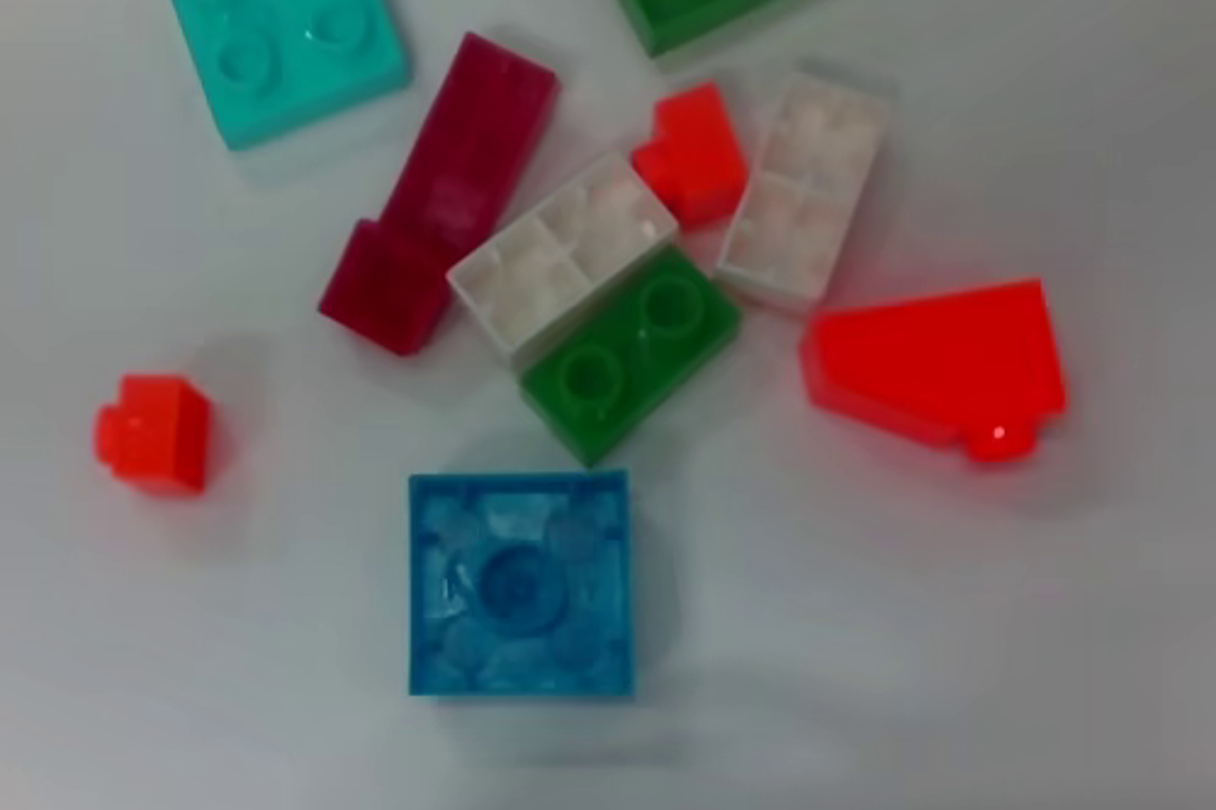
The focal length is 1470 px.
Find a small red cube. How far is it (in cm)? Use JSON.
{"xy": [152, 431], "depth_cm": 21.4}
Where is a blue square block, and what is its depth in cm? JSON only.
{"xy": [524, 582], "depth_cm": 20.9}
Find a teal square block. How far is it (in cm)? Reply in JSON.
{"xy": [285, 18], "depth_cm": 23.1}
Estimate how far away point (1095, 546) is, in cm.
21.2
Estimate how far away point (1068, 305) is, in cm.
21.9
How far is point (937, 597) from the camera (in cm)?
21.3
